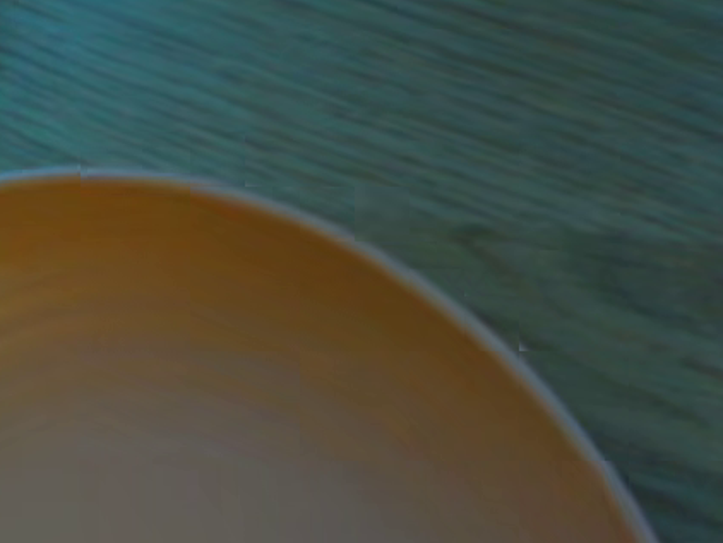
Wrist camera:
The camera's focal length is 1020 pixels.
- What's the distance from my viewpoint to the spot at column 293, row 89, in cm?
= 20.9
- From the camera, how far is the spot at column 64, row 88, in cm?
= 22.9
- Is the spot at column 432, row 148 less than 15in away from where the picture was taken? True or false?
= True
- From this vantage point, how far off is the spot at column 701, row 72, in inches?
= 7.2
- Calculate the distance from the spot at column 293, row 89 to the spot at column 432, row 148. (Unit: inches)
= 1.3
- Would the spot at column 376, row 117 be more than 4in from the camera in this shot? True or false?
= True
